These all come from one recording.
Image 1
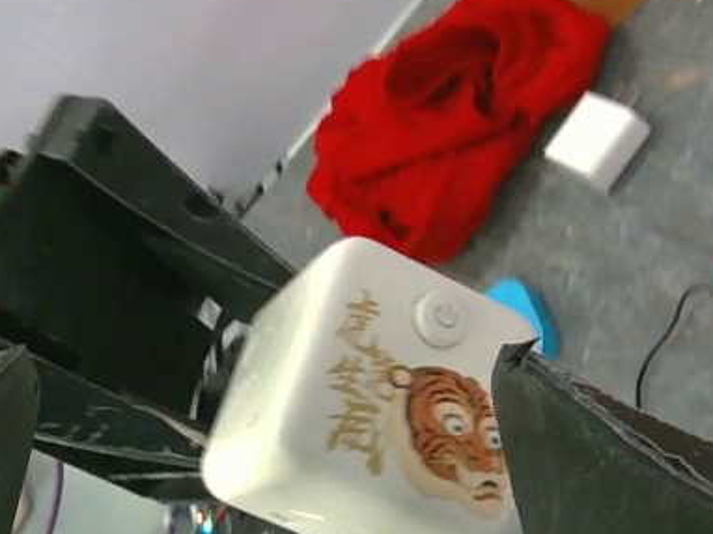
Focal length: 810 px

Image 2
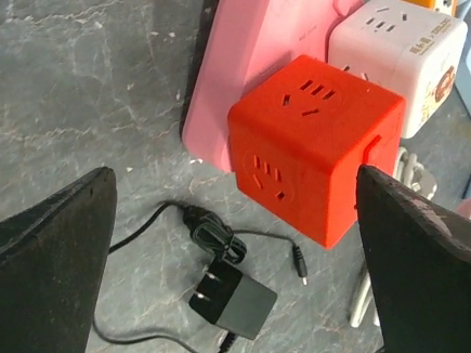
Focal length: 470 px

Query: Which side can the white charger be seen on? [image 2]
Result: Right
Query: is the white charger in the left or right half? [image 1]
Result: Right
